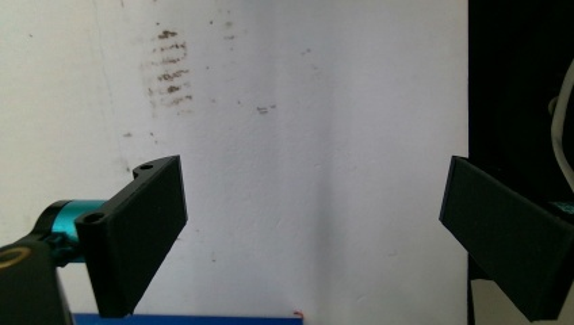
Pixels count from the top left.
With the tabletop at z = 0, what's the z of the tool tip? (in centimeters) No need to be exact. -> 14 centimeters.
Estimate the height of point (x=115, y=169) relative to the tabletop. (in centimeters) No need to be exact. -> 0 centimeters.
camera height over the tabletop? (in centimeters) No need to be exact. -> 25 centimeters.
